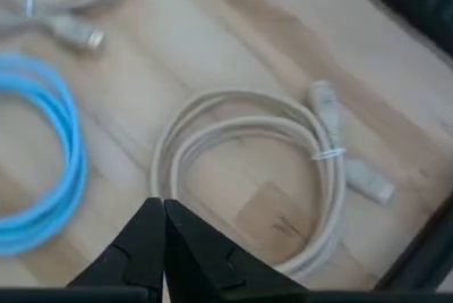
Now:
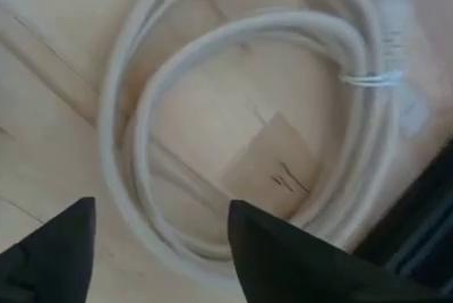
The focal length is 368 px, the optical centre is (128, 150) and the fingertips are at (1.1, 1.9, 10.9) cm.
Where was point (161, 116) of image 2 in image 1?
[191, 177]
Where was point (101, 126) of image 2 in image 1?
[154, 176]
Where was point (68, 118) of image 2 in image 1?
[137, 173]
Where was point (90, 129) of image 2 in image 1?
[148, 180]
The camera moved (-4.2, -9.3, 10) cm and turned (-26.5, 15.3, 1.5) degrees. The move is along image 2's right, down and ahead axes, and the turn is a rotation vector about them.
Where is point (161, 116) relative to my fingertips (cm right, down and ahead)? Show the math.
In image 1: (191, 177)
Lens distortion: small
With the camera's turn undone = (191, 177) rotated by (26.5, -15.3, -1.5) degrees = (90, -2)
Parallax in y = -2 - 116 = -118 px
Pixels from centre = -2 - 150 = -152 px
Depth = (focal length * move down - pixels from centre * move ahead) / parallax = (368 * (-9.3) - (-152) * 10) / (-118) = (-3422.4 - (-1520)) / (-118) = -1902.4 / (-118) = 16.1 cm
Right of the camera = (x - centre x) * depth / focal length = (161 - 128) * 16.1 / 368 = 1.4 cm
Down from the camera = (y - centre y) * depth / focal length = (116 - 150) * 16.1 / 368 = -1.5 cm
From the fingertips = (right, down, depth) - fingertips = (1.4, -1.5, 16.1) - (1.1, 1.9, 10.9) = (0.3, -3.4, 5.2) cm
Would the fingertips close on that exact spot? no
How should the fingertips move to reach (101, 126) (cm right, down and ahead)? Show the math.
In image 1: (154, 176)
Lens distortion: small
With the camera's turn undone = (154, 176) rotated by (26.5, -15.3, -1.5) degrees = (49, -4)
Parallax in y = -4 - 126 = -130 px
Pixels from centre = -4 - 150 = -154 px
Depth = (focal length * move down - pixels from centre * move ahead) / parallax = (368 * (-9.3) - (-154) * 10) / (-130) = (-3422.4 - (-1540)) / (-130) = -1882.4 / (-130) = 14.5 cm
Right of the camera = (x - centre x) * depth / focal length = (101 - 128) * 14.5 / 368 = -1.1 cm
Down from the camera = (y - centre y) * depth / focal length = (126 - 150) * 14.5 / 368 = -0.9 cm
From the fingertips = (right, down, depth) - fingertips = (-1.1, -0.9, 14.5) - (1.1, 1.9, 10.9) = (-2.2, -2.8, 3.6) cm
Would the fingertips close on that exact spot? no
